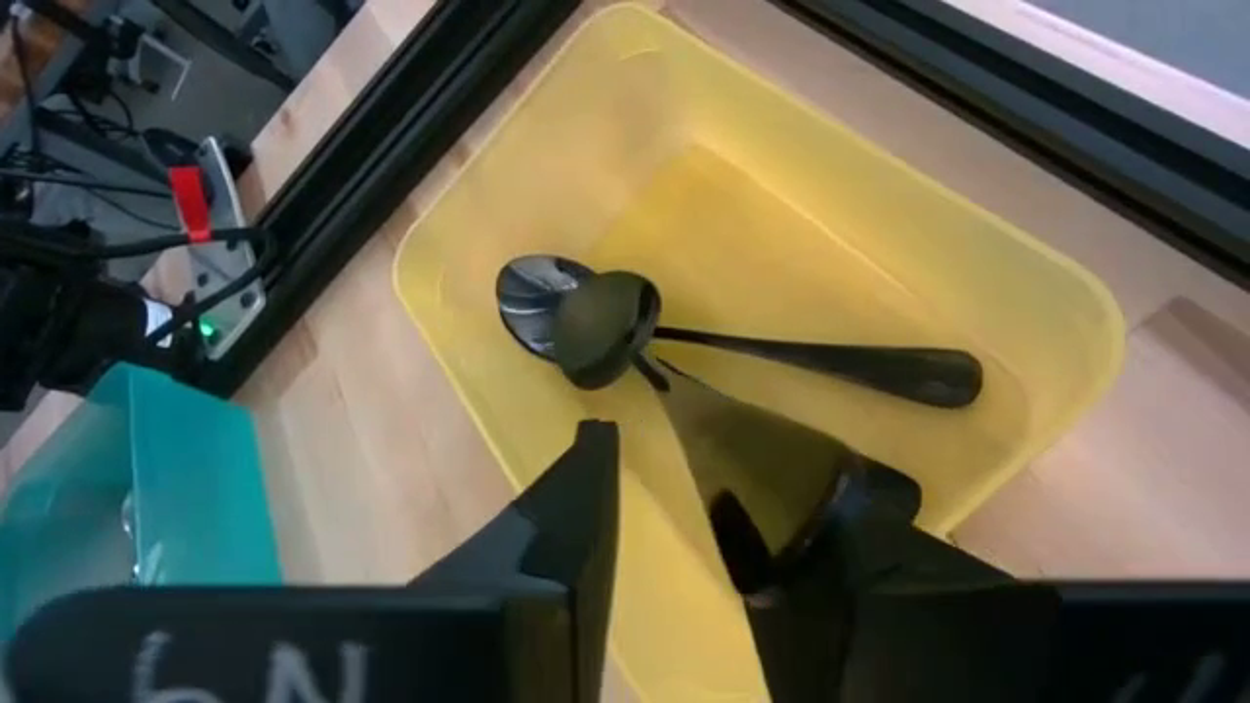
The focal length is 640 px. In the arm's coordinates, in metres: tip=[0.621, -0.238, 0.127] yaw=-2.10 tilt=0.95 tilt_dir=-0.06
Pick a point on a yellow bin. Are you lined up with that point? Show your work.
Yellow bin: at (657, 168)
Where the gripper would land if lowered vertically: (841, 538)
Error right in the image ≈ -0.048 m
Error up in the image ≈ 0.149 m
Image right, in the arm's axes = (cos(yaw), sin(yaw)) = (cos(-2.10), sin(-2.10)) = (-0.505, -0.863)
Image up, in the arm's axes = (-sin(yaw), cos(yaw)) = (0.863, -0.505)
Move = error right × image right + error up × image up = -0.048 × (-0.505, -0.863) + 0.149 × (0.863, -0.505) = (0.153, -0.034) m
Target = tip + move = (0.621, -0.238) + (0.153, -0.034) = (0.774, -0.272) m
Length of the move = √(0.153² + (-0.034)²) = 0.157 m
Lined up (within 0.02 m)? 0.157 ≥ 0.02, so no
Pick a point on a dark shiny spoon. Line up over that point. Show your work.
Dark shiny spoon: at (930, 377)
Where the gripper would land if lowered vertically: (841, 538)
Error right in the image ≈ 0.034 m
Error up in the image ≈ 0.041 m
Image right, in the arm's axes = (cos(yaw), sin(yaw)) = (cos(-2.10), sin(-2.10)) = (-0.505, -0.863)
Image up, in the arm's axes = (-sin(yaw), cos(yaw)) = (0.863, -0.505)
Move = error right × image right + error up × image up = 0.034 × (-0.505, -0.863) + 0.041 × (0.863, -0.505) = (0.018, -0.050) m
Target = tip + move = (0.621, -0.238) + (0.018, -0.050) = (0.639, -0.288) m
Length of the move = √(0.018² + (-0.050)²) = 0.053 m
Lined up already (within 0.02 m)? 0.053 ≥ 0.02, so no
